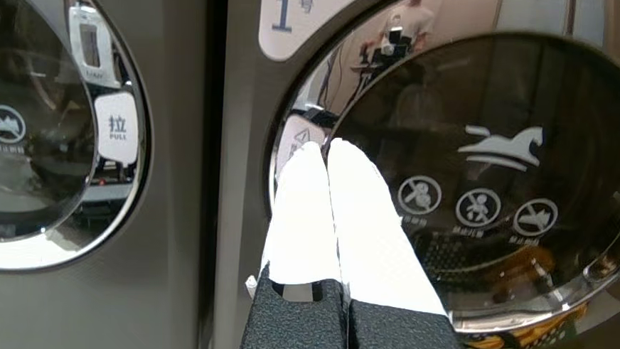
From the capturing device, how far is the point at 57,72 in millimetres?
565

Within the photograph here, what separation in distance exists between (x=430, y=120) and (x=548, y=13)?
0.514ft

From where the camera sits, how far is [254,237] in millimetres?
652

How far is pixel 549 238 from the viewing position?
62.4 centimetres

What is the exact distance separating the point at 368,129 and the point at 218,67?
0.210 meters

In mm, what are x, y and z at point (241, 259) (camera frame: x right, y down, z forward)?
(-102, 124, 681)

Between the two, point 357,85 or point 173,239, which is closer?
point 357,85

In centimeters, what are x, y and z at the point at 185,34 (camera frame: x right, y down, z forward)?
(-14.9, -16.8, 55.0)

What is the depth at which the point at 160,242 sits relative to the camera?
2.288 ft

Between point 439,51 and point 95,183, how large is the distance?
47.8 centimetres

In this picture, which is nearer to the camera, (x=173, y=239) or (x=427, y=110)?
(x=427, y=110)

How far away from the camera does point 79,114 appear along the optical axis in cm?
59.3

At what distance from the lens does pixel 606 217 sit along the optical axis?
613 mm

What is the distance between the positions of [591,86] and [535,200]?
15.0 centimetres

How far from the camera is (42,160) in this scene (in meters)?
0.628

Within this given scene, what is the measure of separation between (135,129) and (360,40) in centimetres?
30.8

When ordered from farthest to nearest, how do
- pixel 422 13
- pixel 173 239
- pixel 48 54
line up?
pixel 173 239
pixel 48 54
pixel 422 13

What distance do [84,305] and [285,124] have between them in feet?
1.613

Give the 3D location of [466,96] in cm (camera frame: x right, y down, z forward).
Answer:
(17.3, -8.8, 52.9)

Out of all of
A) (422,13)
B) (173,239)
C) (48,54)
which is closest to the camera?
(422,13)

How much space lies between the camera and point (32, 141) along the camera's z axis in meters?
0.615

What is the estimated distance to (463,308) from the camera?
2.218 feet
